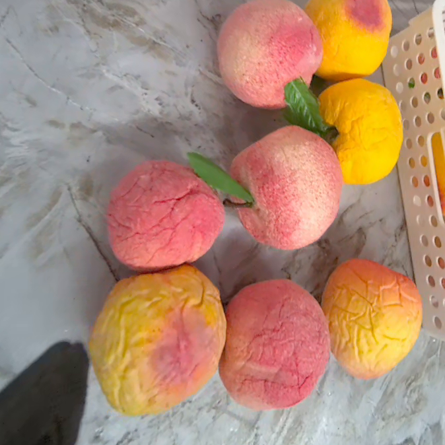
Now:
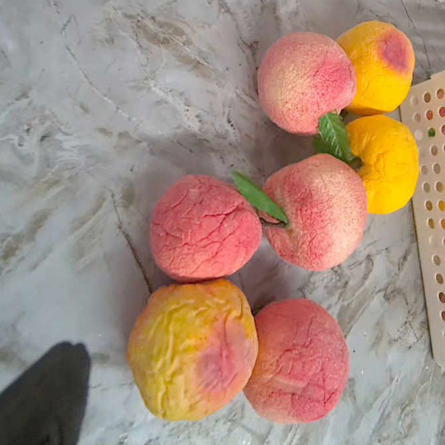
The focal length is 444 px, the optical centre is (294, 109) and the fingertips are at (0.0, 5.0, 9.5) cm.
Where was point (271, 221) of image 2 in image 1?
[237, 202]
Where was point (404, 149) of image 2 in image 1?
[381, 113]
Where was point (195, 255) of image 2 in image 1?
[147, 244]
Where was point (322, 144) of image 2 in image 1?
[293, 116]
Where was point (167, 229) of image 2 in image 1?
[118, 219]
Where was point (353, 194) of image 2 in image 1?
[320, 166]
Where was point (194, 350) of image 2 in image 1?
[146, 342]
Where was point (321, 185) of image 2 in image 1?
[283, 160]
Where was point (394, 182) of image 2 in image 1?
[372, 149]
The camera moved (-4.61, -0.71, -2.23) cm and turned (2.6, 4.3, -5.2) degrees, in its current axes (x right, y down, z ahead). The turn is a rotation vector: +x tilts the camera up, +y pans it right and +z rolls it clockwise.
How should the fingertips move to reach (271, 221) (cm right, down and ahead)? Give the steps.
Same point in image 1: (237, 202)
Lens distortion: small
With the camera's turn undone = (237, 202) rotated by (-2.6, -4.3, 5.2) degrees = (193, 217)
Shift in x = 193 - 271 = -78 px
Pixels from centre = 193 - 294 = -101 px
Depth = (focal length * move right - pixels from centre * move ahead) / shift = (444 * (-4.61) - (-101) * (-2.23)) / (-78) = (-2046.84 - 225.23) / (-78) = -2272.07 / (-78) = 29.1 cm
Right of the camera ≈ -1.5 cm
Down from the camera ≈ 6.9 cm
From the fingertips = (right, down, depth) - fingertips = (-1.5, 6.9, 29.1) - (0.0, 5.0, 9.5) = (-1.5, 1.9, 19.6) cm
Between the fingers? no
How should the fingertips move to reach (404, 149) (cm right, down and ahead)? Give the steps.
Same point in image 1: (381, 113)
Lens distortion: small
With the camera's turn undone = (381, 113) rotated by (-2.6, -4.3, 5.2) degrees = (345, 139)
Shift in x = 345 - 404 = -59 px
Pixels from centre = 345 - 294 = 51 px
Depth = (focal length * move right - pixels from centre * move ahead) / shift = (444 * (-4.61) - 51 * (-2.23)) / (-59) = (-2046.84 - (-113.73)) / (-59) = -1933.11 / (-59) = 32.8 cm
Right of the camera ≈ 8.1 cm
Down from the camera ≈ 2.8 cm
From the fingertips = (right, down, depth) - fingertips = (8.1, 2.8, 32.8) - (0.0, 5.0, 9.5) = (8.1, -2.2, 23.3) cm
Between the fingers? no
